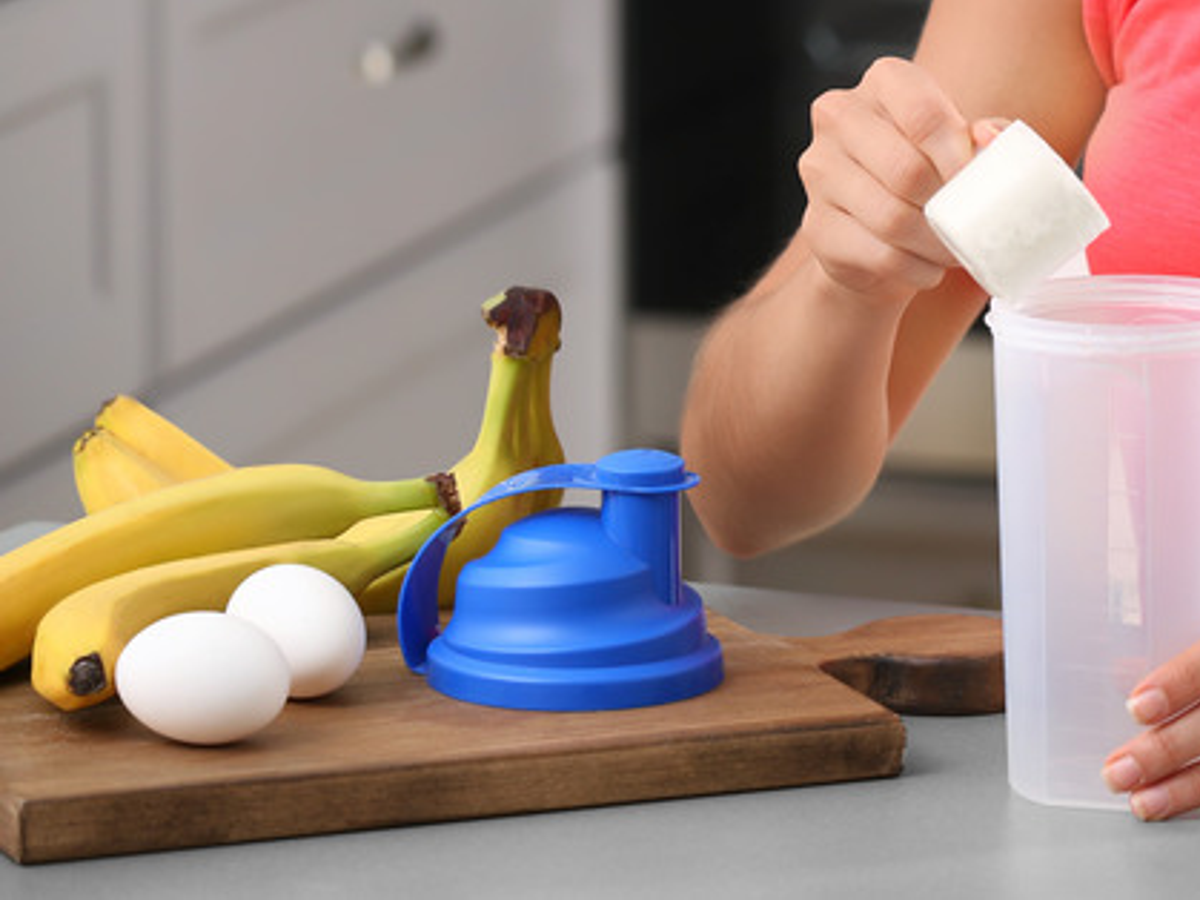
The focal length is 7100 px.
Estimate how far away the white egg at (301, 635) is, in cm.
246.6
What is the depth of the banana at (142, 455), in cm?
264.7
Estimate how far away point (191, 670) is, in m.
2.41
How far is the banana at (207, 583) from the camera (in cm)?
248.3
